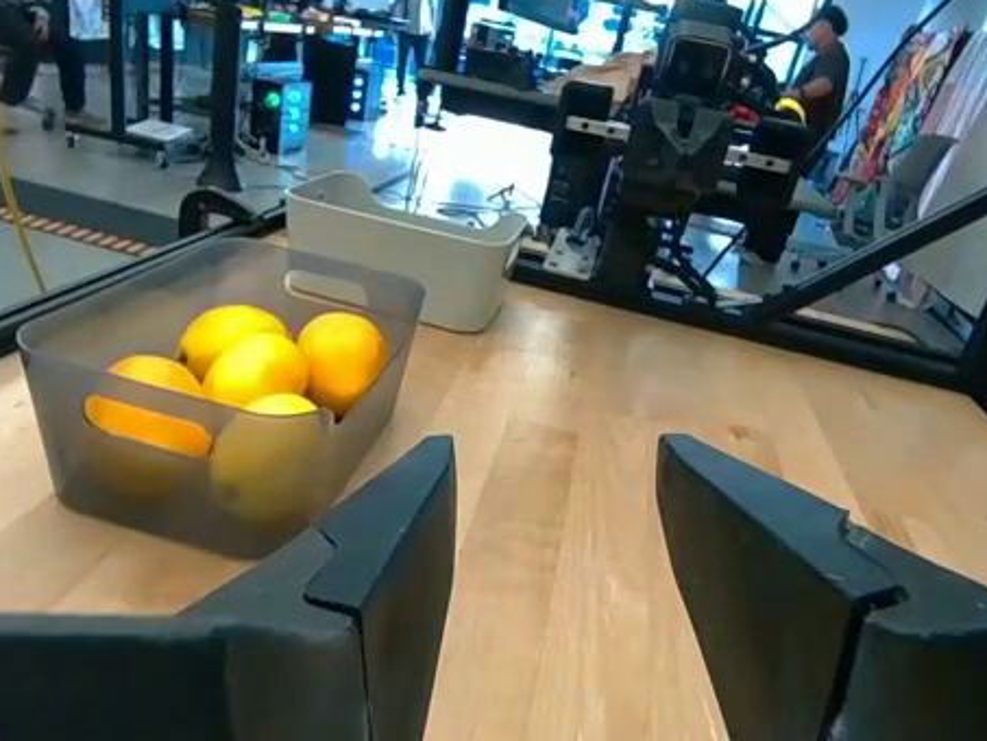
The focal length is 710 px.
* **the yellow lemon at 340,338 fingertip range:** 311 millimeters
* **measured fingertip distance to the yellow lemon-like fruit at 258,369:** 284 millimeters
